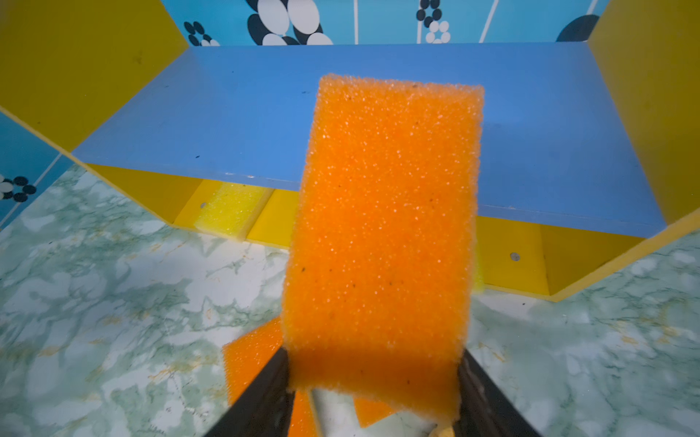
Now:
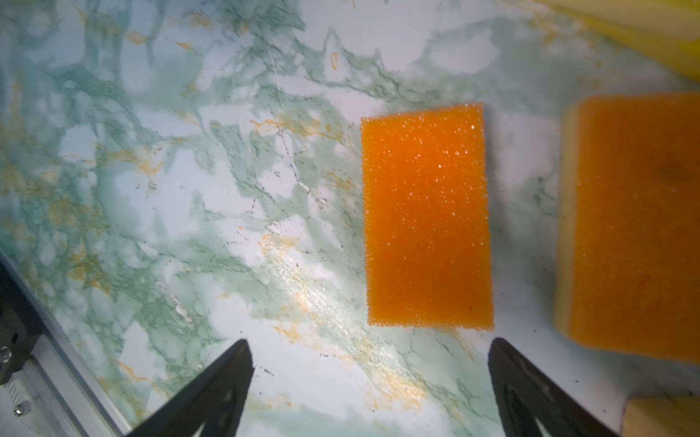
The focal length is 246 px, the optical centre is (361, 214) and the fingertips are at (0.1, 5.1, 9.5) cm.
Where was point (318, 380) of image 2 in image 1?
out of view
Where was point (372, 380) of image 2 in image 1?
out of view
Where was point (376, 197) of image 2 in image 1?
[235, 393]
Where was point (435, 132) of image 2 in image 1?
[264, 336]
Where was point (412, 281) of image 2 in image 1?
out of view
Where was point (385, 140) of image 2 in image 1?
[238, 353]
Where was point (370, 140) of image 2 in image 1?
[228, 357]
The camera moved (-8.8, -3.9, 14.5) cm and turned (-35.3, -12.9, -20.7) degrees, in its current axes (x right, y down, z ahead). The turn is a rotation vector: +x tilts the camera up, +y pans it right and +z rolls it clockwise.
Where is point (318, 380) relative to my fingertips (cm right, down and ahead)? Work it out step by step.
In image 1: out of view, so can't triangulate
Depth by eye ≈ 17.1 cm
Right of the camera ≈ -3.0 cm
Down from the camera ≈ 10.9 cm
Offset = (right, down, depth) - fingertips = (-3.0, 10.9, 17.1) - (0.1, 5.1, 9.5) = (-3.1, 5.8, 7.6) cm
Would closing now pinch that exact spot? no
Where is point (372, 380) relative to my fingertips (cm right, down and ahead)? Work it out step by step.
In image 1: out of view, so can't triangulate
Depth by eye ≈ 16.4 cm
Right of the camera ≈ 0.7 cm
Down from the camera ≈ 10.4 cm
Offset = (right, down, depth) - fingertips = (0.7, 10.4, 16.4) - (0.1, 5.1, 9.5) = (0.6, 5.3, 6.9) cm
Would closing now pinch that exact spot? no
